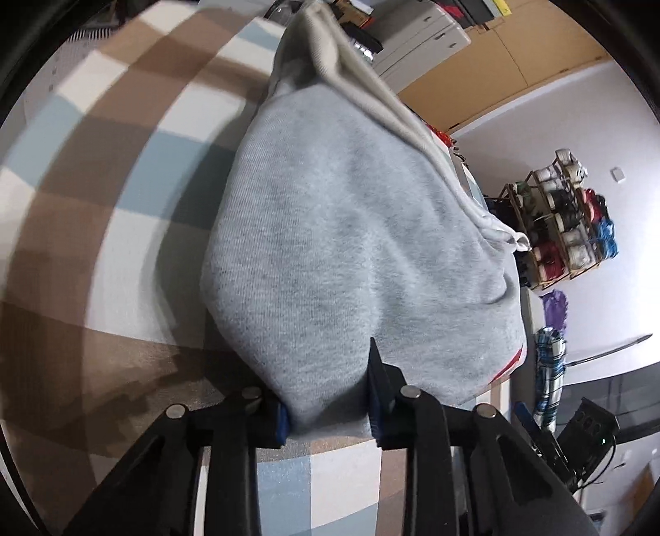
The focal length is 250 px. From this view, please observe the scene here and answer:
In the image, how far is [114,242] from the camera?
9.0 cm

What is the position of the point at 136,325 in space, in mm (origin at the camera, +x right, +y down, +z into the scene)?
(-91, 21, 94)

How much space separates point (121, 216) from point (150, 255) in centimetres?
2.8

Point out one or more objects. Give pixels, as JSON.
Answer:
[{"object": "folded grey sweatshirt", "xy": [351, 231]}, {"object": "checked cover", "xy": [103, 206]}, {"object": "shoe rack", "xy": [569, 223]}, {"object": "cream band", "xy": [371, 91]}]

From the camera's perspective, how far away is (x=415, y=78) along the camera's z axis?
0.888 m

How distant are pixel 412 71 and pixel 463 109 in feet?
3.127

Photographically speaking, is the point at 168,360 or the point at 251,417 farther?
the point at 168,360

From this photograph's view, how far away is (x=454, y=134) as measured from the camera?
1681 mm

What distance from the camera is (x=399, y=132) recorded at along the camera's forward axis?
0.178m

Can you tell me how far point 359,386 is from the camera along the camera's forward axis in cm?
9.4

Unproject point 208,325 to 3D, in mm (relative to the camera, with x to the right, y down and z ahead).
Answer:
(-62, 23, 118)

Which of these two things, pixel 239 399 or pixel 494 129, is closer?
pixel 239 399

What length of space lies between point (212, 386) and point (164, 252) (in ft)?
0.241

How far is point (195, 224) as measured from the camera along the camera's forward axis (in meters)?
0.122

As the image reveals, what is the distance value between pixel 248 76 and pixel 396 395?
24.8 centimetres

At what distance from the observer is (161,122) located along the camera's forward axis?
0.108 metres

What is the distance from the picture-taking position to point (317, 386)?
88 mm

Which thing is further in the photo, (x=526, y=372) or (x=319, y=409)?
(x=526, y=372)
